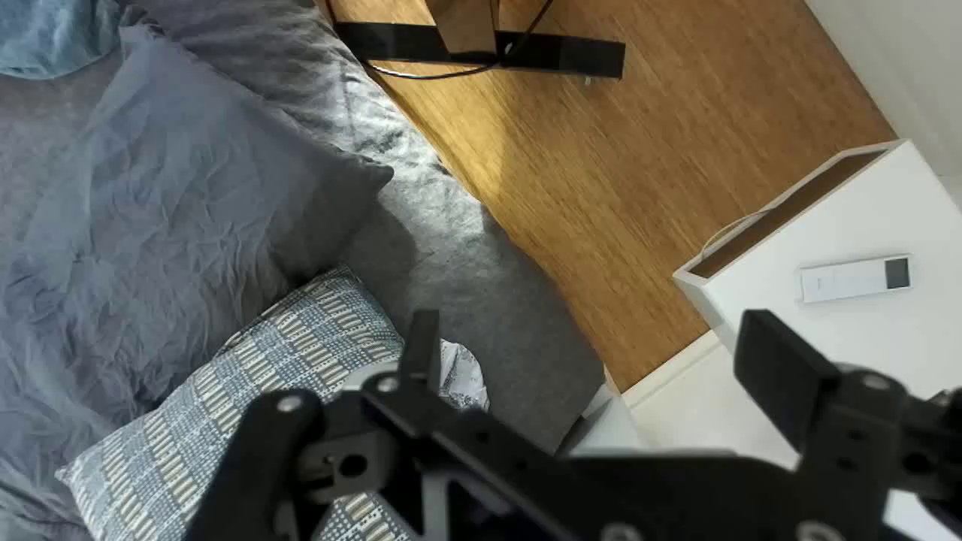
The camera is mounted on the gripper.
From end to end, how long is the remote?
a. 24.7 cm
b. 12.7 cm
b
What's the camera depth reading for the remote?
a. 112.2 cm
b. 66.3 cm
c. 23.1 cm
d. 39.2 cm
b
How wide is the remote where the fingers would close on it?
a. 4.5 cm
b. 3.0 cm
a
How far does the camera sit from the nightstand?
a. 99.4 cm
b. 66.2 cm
b
